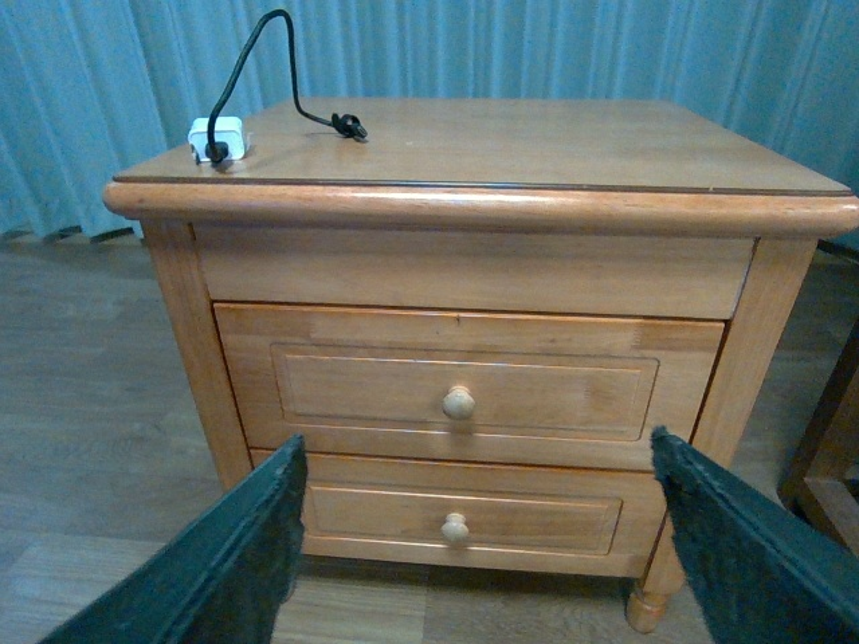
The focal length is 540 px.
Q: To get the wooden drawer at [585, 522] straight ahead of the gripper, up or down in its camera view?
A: down
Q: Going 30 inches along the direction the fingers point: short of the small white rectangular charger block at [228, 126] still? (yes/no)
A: No
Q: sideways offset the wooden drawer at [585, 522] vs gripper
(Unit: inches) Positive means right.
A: 5.3
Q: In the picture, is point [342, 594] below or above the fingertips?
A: Below
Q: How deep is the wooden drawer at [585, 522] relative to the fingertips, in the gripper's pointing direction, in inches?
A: 10.2
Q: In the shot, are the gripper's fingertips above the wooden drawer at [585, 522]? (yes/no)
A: Yes
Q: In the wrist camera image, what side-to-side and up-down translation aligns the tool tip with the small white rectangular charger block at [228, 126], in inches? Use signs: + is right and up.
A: (-6.0, 0.2)
